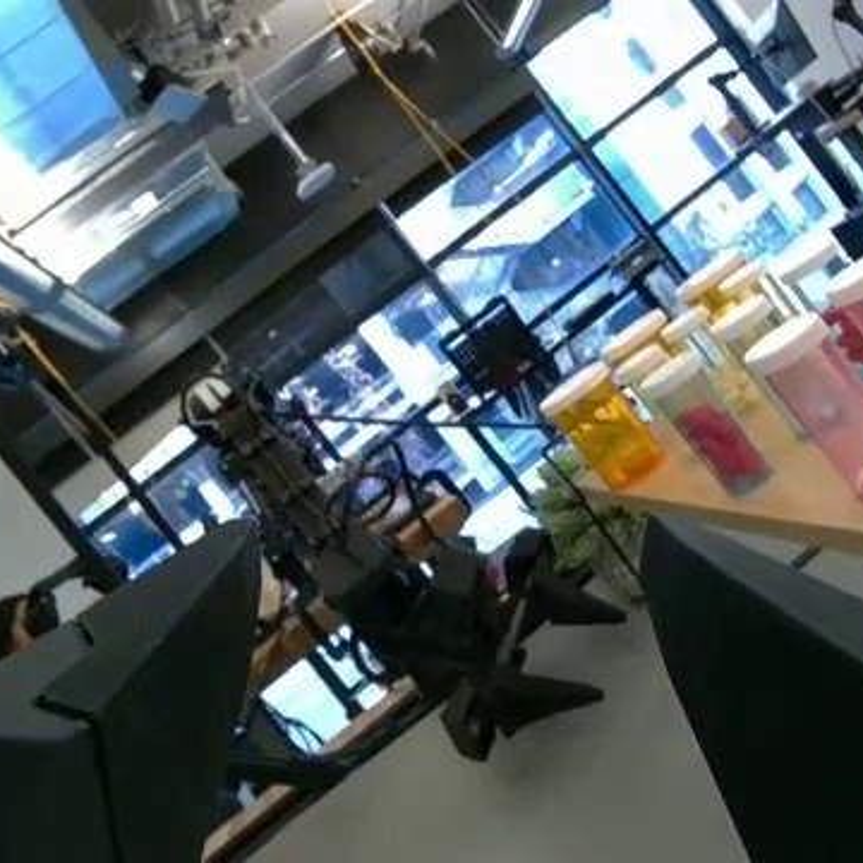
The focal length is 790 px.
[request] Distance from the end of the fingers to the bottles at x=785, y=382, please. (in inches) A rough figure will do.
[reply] 7in
